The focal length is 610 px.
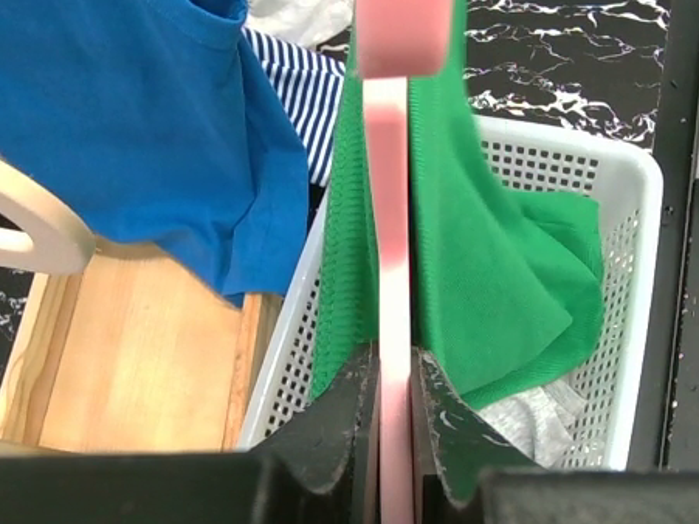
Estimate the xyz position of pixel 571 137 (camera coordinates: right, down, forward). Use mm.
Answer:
(183, -103, 488)

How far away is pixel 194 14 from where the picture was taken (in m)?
0.375

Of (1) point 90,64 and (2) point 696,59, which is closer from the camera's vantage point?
(1) point 90,64

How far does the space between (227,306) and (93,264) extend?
16.3 centimetres

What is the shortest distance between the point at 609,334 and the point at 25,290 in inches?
23.33

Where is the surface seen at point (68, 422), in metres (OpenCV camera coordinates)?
(-0.265, 0.153, 0.592)

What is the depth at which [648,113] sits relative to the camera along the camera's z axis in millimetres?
598

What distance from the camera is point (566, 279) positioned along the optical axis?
0.454 metres

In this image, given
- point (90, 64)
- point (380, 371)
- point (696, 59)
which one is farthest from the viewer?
point (696, 59)

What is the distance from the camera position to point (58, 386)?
61.0 centimetres

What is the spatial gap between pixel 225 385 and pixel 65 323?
0.187 metres

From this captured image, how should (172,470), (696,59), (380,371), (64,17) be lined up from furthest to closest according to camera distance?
(696,59), (64,17), (380,371), (172,470)

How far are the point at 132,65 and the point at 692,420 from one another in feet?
1.683

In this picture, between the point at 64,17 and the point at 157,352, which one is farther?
the point at 157,352

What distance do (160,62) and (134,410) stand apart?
32.2 cm

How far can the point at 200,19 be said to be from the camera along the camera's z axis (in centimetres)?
37.7

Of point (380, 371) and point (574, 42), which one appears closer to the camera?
point (380, 371)

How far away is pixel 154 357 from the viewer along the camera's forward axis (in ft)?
1.975

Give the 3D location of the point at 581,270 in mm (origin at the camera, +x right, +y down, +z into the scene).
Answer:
(183, 7, 460)

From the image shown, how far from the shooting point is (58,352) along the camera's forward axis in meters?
0.619

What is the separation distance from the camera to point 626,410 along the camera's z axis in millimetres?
388

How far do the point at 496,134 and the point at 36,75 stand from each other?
35.6 cm

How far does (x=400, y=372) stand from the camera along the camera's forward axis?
12.3 centimetres
